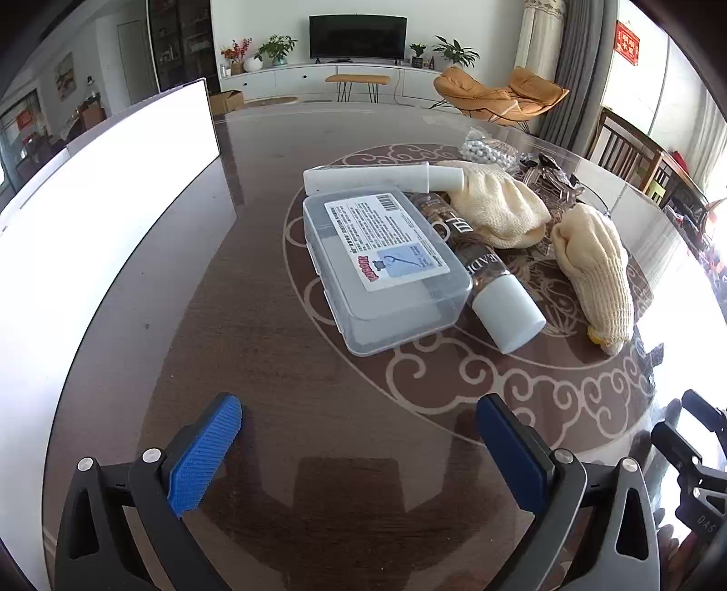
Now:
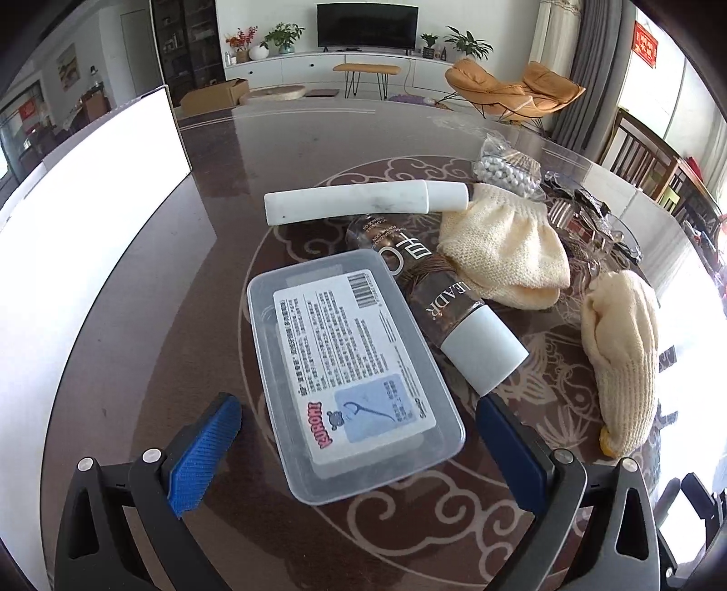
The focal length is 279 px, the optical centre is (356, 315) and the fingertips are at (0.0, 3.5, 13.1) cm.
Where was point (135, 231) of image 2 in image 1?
[155, 217]
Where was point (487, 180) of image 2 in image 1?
[471, 159]
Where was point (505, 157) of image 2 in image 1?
[485, 141]
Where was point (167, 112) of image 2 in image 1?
[201, 102]
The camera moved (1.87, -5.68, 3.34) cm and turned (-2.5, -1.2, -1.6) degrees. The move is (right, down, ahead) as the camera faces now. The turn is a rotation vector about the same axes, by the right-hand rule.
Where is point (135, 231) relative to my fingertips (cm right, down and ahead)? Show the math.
Match in image 1: (155, 217)
Lens distortion: too large to triangulate
Depth: about 16.4 cm
Right of the camera: about -17.7 cm
Down from the camera: about -6.7 cm
From the fingertips = (right, down, depth) - fingertips = (-17.7, -6.7, 16.4) - (0.0, 3.5, 13.1) = (-17.7, -10.2, 3.3) cm
Would the fingertips close on that exact spot? no
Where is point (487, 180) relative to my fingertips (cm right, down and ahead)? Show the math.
Match in image 1: (471, 159)
Lens distortion: too large to triangulate
Depth: about 20.1 cm
Right of the camera: about 11.2 cm
Down from the camera: about -11.6 cm
From the fingertips = (right, down, depth) - fingertips = (11.2, -11.6, 20.1) - (0.0, 3.5, 13.1) = (11.2, -15.1, 7.0) cm
Would the fingertips close on that exact spot? no
